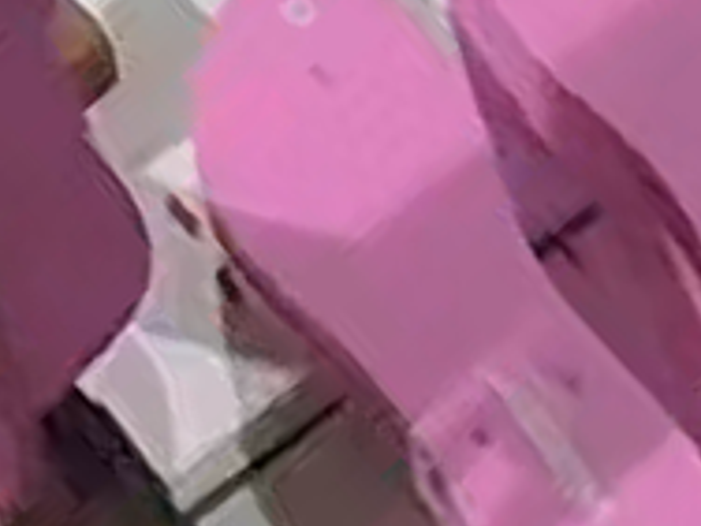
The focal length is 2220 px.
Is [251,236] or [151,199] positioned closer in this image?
[251,236]

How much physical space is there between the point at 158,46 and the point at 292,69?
10.5 cm

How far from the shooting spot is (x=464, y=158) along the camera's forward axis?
71.9 centimetres

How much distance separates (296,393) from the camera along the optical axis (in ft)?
2.439

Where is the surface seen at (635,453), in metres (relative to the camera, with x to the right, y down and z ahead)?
(0.086, 0.058, 0.677)

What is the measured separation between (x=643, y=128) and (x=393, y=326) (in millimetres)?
106

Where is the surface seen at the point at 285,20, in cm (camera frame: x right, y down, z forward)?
(-2.1, -7.9, 72.4)

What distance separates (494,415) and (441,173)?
0.088 m

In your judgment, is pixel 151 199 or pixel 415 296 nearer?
pixel 415 296

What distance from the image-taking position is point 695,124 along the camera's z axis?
701 millimetres

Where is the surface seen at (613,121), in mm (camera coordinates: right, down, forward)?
(85, -46, 715)

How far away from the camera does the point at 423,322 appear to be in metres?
0.677

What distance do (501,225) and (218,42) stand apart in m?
0.111

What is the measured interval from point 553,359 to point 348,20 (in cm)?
13.6

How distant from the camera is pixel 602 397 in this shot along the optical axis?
26.87 inches

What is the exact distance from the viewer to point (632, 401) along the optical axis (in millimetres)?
685

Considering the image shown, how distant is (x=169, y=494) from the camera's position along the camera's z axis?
740mm

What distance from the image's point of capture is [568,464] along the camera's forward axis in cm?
66.4

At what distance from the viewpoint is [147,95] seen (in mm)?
801

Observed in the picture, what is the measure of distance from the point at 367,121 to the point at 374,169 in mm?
20
